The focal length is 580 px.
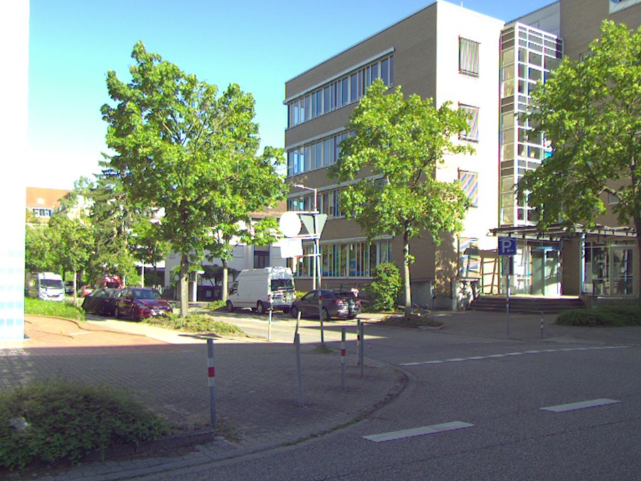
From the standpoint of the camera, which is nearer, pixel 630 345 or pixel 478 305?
pixel 630 345

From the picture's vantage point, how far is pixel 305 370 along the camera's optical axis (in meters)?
9.87

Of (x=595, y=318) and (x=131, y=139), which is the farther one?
(x=595, y=318)

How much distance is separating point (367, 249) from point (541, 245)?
10.2 metres

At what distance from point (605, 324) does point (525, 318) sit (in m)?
2.68

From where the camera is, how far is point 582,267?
3725 centimetres

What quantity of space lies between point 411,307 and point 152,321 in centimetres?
1347

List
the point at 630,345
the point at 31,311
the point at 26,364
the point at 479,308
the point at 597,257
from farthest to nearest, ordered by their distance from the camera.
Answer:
the point at 597,257 > the point at 479,308 > the point at 31,311 > the point at 630,345 > the point at 26,364

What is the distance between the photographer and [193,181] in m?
20.1

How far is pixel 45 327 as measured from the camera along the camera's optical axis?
1483 cm

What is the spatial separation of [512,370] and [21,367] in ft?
27.6

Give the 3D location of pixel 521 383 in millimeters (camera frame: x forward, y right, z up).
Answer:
(9262, 3060, -2130)

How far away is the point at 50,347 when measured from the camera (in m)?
11.4

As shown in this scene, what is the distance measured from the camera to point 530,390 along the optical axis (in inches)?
340

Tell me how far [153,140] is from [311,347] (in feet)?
25.9

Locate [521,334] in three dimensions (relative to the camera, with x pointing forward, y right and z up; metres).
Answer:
(19.66, 6.46, -2.95)

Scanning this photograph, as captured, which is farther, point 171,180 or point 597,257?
point 597,257

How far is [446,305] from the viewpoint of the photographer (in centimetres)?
2957

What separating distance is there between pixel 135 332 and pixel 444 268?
22.0 metres

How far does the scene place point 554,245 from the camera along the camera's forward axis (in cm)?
3627

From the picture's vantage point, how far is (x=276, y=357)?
11.5 meters

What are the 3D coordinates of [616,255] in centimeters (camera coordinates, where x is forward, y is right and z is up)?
(3827, 1807, -97)

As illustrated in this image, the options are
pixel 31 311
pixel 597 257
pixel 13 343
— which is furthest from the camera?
pixel 597 257
